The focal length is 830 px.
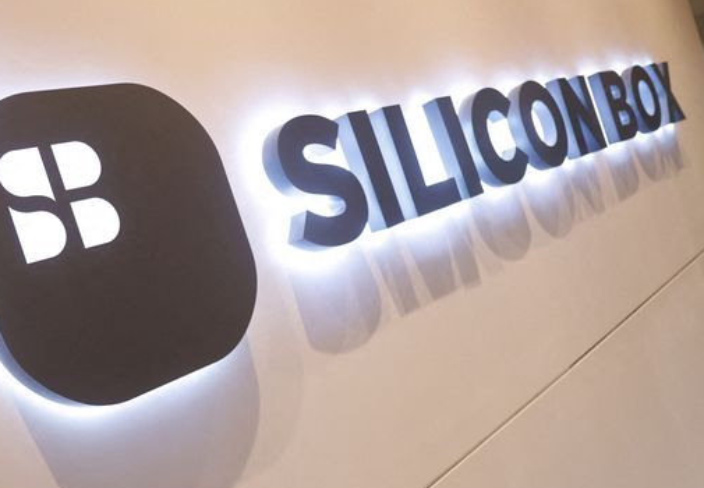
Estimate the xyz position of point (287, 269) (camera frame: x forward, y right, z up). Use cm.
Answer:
(184, -14, -6)

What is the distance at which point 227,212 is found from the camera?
1697mm

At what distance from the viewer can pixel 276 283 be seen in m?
1.80

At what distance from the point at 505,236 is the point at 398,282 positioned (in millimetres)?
597

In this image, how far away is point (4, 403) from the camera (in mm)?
1287

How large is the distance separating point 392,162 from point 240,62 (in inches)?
20.7

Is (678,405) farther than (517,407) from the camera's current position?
Yes

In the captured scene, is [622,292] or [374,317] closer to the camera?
[374,317]

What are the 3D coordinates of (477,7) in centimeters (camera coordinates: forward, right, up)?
(286, 42, 80)

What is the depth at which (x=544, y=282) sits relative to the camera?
2.70 metres

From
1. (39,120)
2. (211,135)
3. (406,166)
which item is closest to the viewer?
(39,120)

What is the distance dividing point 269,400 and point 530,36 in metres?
1.98

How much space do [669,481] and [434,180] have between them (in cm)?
162

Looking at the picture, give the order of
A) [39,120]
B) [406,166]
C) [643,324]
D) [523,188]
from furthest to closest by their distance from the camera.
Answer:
1. [643,324]
2. [523,188]
3. [406,166]
4. [39,120]

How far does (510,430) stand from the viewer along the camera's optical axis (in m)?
2.34

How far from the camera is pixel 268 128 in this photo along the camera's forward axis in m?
1.91

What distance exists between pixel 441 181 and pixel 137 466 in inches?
48.0

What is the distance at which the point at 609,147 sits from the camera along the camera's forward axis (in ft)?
11.2

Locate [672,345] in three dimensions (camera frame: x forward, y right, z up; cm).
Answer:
(348, 131, -42)

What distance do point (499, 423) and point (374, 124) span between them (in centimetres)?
89

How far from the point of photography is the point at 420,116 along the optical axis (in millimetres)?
2405

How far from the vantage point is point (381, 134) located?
7.30 feet

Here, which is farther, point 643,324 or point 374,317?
point 643,324
